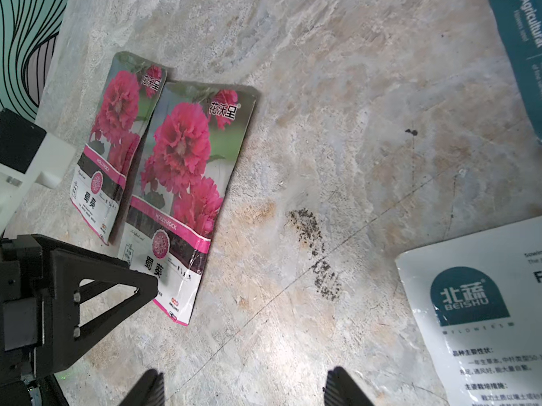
The fingertips would come level with the seed packet seen at (136, 79) after a forward move of 26cm.
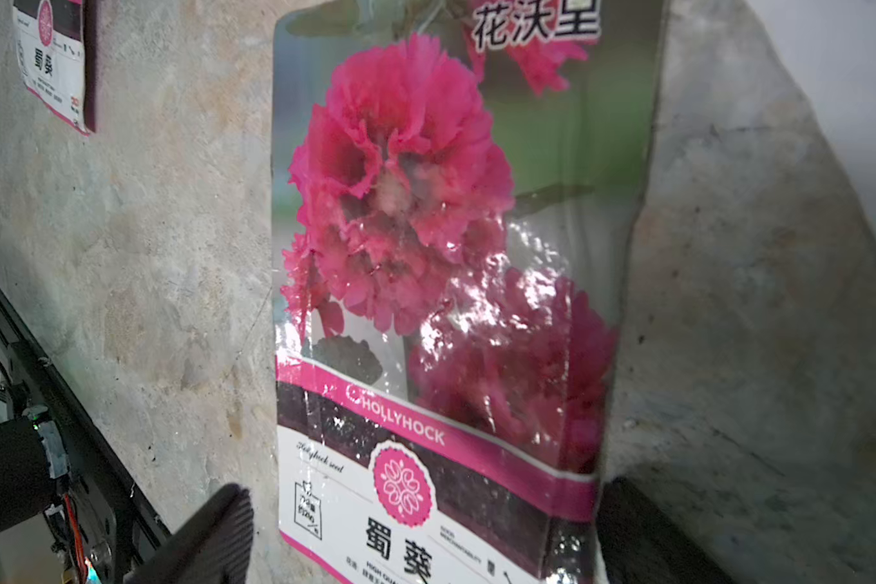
The fingertips would come level with the seed packet seen at (466, 86) after a forward move of 4cm.
